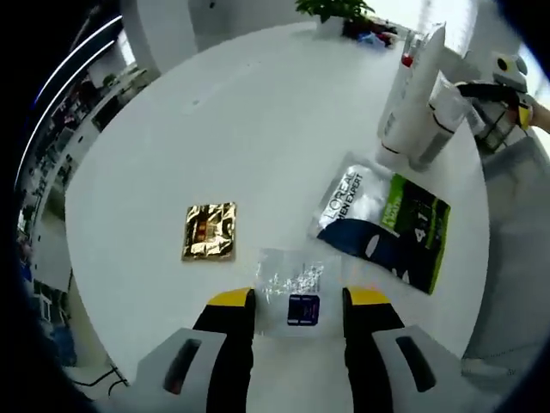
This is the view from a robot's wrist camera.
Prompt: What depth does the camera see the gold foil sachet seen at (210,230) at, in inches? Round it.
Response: 7 inches, roughly.

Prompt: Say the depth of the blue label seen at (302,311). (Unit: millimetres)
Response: Roughly 109 millimetres.

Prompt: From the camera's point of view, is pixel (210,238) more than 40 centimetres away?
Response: nope

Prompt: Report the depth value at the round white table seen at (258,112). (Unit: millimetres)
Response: Close to 255 millimetres.

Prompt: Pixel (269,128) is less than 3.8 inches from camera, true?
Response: nope

